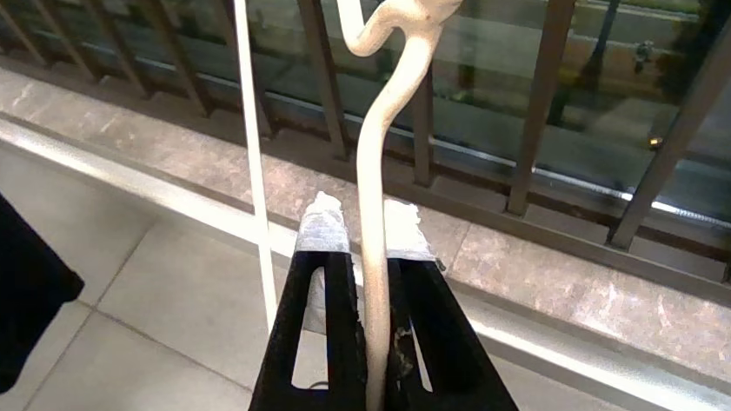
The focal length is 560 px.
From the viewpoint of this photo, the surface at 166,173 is 959 mm away.
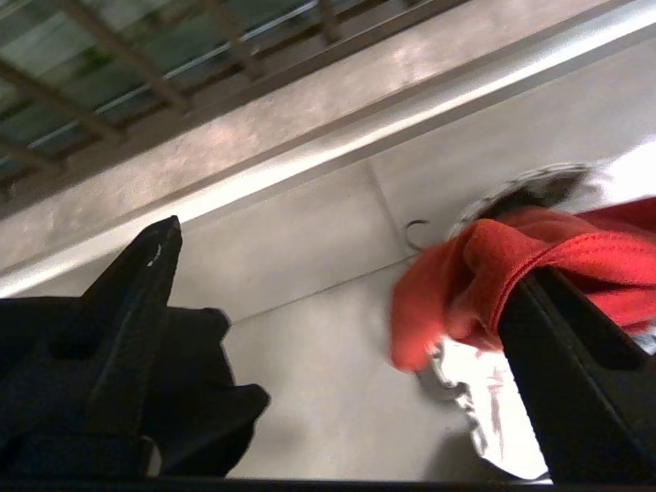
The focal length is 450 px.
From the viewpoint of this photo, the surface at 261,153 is 763 mm away.
